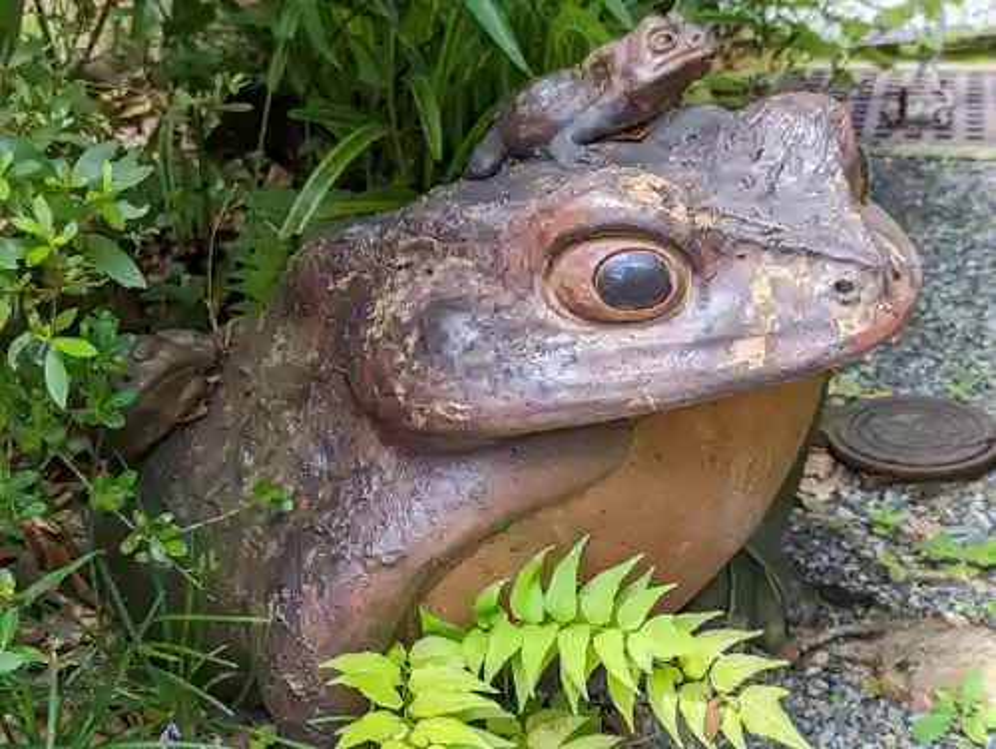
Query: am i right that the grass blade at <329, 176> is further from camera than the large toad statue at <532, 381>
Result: yep
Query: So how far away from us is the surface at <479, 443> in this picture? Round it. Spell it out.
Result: one hundred forty-six centimetres
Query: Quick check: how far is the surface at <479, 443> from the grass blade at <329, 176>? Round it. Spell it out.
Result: sixty-eight centimetres
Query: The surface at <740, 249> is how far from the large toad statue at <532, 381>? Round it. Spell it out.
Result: seventeen centimetres
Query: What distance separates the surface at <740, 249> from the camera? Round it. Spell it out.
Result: one hundred forty-one centimetres
